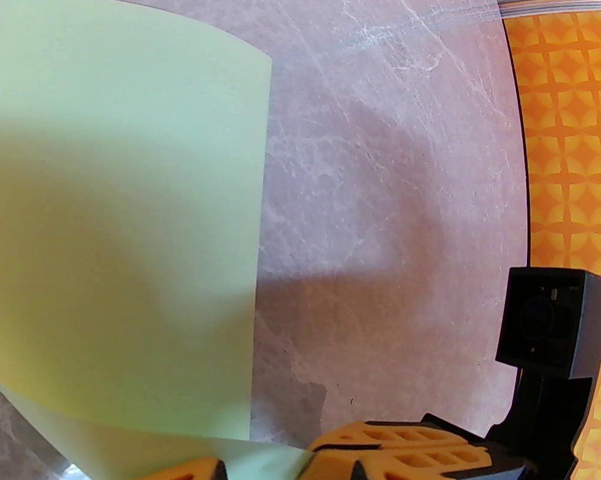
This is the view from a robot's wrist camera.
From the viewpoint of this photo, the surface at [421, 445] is 12 centimeters away.
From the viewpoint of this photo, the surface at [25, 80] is 8 centimeters away.
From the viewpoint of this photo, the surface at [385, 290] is 20 centimeters away.
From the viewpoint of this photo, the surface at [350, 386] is 18 centimeters away.
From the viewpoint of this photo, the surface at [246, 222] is 14 centimeters away.
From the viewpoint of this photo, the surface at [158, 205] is 11 centimeters away.
